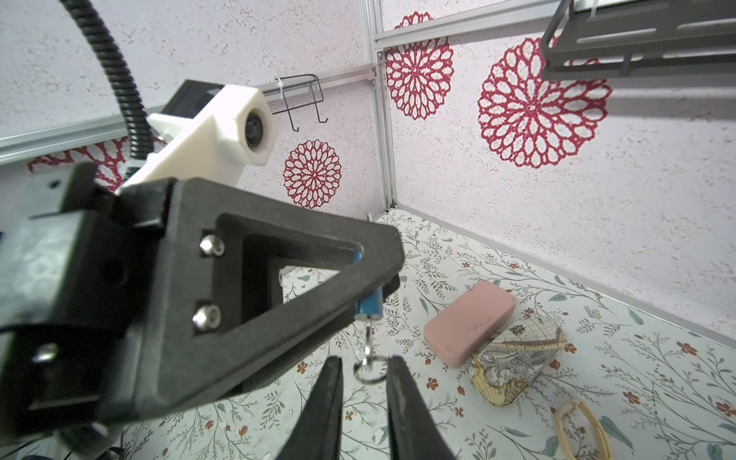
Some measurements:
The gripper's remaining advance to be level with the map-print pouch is 170 mm.
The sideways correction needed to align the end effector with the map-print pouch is 208 mm right.
